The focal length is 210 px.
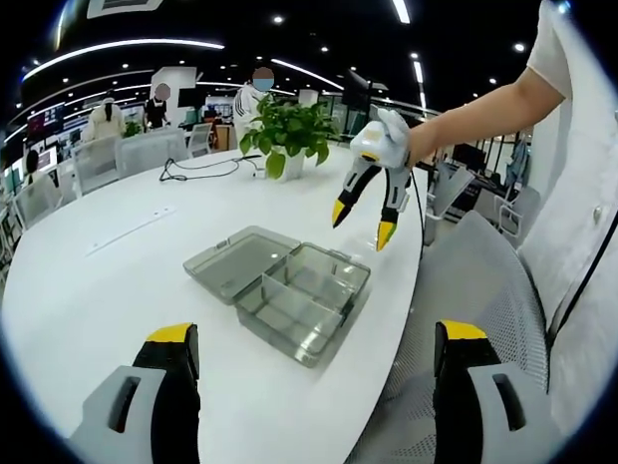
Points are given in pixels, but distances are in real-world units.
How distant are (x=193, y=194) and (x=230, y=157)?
57.0cm

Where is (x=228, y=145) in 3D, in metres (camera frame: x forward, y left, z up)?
(4.369, 1.885, 2.027)

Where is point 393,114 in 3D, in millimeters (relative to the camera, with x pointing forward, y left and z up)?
(222, -106, 150)

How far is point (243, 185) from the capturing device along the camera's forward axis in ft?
2.236

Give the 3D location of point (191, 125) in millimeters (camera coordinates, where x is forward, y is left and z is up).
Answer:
(2870, 2028, 1835)

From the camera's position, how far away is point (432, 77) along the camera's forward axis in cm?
309.0

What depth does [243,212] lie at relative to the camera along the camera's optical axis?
0.505 meters

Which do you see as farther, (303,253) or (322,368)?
(303,253)

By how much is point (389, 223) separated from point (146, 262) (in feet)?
1.404

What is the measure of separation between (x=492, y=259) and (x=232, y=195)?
63.8 centimetres

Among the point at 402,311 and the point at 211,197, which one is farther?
the point at 211,197

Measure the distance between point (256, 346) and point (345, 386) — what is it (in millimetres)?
112

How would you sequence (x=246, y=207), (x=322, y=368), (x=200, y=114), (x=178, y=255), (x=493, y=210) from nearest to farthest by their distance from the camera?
(x=322, y=368) → (x=178, y=255) → (x=246, y=207) → (x=493, y=210) → (x=200, y=114)

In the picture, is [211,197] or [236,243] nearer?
[236,243]

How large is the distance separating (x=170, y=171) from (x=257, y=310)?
0.868 m

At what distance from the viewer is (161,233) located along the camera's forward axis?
0.381 metres

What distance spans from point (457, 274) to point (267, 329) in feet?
0.932

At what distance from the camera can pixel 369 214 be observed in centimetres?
58.2

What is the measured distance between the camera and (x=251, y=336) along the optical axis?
227 mm

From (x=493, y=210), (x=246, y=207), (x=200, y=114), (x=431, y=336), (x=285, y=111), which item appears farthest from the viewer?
(x=200, y=114)

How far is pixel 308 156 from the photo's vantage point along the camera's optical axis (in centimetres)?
84.5

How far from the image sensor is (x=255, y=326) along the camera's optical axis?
21.4 centimetres

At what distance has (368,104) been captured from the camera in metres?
1.784
